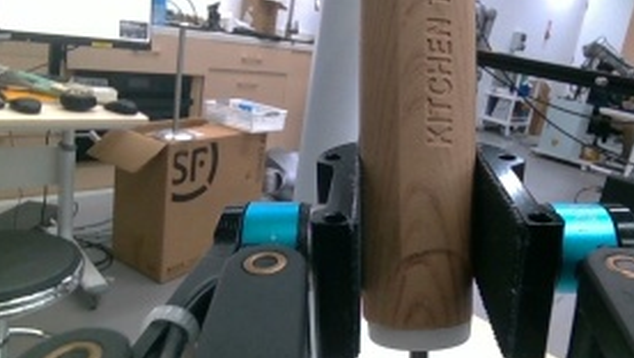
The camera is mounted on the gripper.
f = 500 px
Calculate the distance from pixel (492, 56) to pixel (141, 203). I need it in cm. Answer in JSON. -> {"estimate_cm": 129}
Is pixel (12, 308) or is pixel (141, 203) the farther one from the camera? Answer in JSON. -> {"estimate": "pixel (141, 203)"}
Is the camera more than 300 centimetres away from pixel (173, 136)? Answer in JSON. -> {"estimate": false}
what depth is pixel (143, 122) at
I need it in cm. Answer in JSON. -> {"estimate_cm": 154}
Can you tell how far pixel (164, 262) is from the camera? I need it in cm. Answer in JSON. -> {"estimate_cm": 183}
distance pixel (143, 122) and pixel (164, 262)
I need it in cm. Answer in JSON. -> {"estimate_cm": 55}
